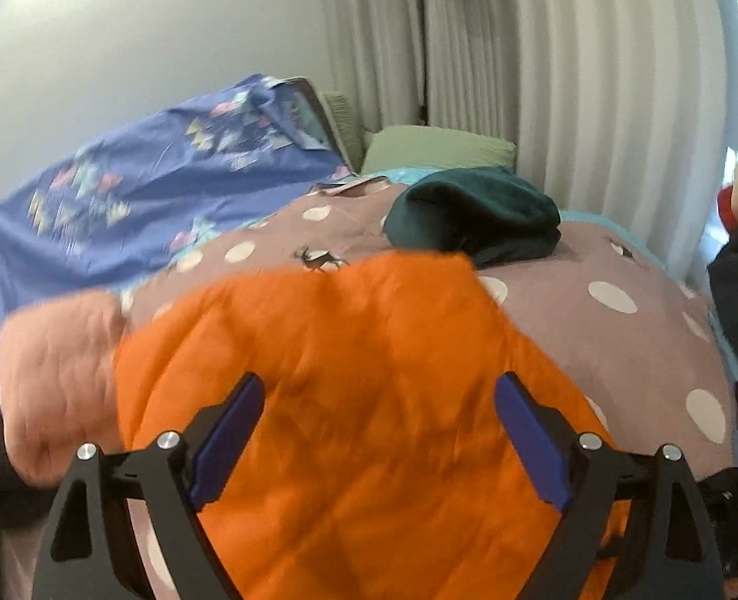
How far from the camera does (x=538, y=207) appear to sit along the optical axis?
0.360 metres

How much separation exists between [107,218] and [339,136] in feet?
2.887

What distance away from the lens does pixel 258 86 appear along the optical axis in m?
0.902

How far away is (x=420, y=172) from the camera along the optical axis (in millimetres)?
810

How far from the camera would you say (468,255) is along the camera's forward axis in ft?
1.278

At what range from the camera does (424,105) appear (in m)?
1.068

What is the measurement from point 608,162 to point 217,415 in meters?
1.072

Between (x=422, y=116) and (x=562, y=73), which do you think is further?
(x=422, y=116)

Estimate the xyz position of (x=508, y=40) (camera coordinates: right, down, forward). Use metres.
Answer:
(0.432, -0.810, 0.692)

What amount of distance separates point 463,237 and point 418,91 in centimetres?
98.6

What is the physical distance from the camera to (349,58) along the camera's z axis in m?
1.170

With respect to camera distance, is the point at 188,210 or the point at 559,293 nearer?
the point at 559,293

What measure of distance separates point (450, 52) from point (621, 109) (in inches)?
23.54

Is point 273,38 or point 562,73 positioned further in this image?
point 273,38

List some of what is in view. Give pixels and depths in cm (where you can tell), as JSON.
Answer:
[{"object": "plain white wall", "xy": [142, 32]}, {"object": "pale green pillow", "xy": [438, 151], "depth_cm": 87.8}, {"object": "dark green folded garment", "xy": [475, 219], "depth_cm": 38.5}, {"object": "blue sheet", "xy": [131, 200], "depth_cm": 72.0}]

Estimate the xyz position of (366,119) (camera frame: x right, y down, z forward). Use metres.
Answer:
(-0.016, -0.816, 1.301)

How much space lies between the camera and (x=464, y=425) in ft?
0.439

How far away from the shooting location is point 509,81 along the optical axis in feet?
2.557
